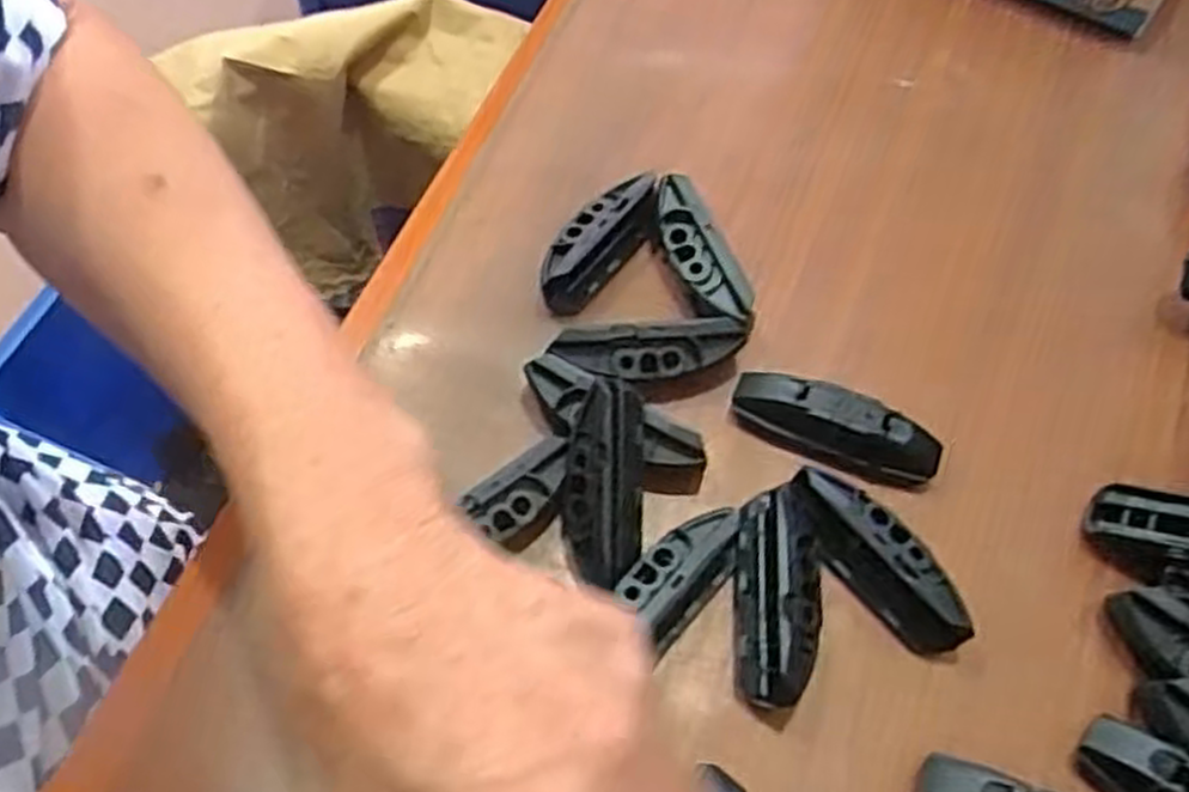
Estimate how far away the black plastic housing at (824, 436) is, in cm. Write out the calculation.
Opposite edges: (734, 387), (940, 464)
Physical size ≈ 7.8 cm
Size in the image = √((940 − 734)² + (464 − 387)²) = 220 px
Focal length ≈ 950 px
Depth = focal length × physical size ÷ size in the image = 950 × 7.8 ÷ 220 = 33.7 cm
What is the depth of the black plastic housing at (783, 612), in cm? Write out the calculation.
Opposite edges: (778, 487), (776, 714)
Physical size ≈ 7.4 cm
Size in the image = √((778 − 776)² + (714 − 487)²) = 227 px
Depth = focal length × physical size ÷ size in the image = 950 × 7.4 ÷ 227 = 31.0 cm
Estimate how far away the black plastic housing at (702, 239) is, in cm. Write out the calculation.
Opposite edges: (665, 174), (750, 324)
Physical size ≈ 6.8 cm
Size in the image = √((750 − 665)² + (324 − 174)²) = 172 px
Depth = focal length × physical size ÷ size in the image = 950 × 6.8 ÷ 172 = 37.6 cm
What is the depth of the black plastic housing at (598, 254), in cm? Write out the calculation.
Opposite edges: (658, 178), (543, 301)
Physical size ≈ 6.7 cm
Size in the image = √((658 − 543)² + (301 − 178)²) = 168 px
Depth = focal length × physical size ÷ size in the image = 950 × 6.7 ÷ 168 = 37.9 cm
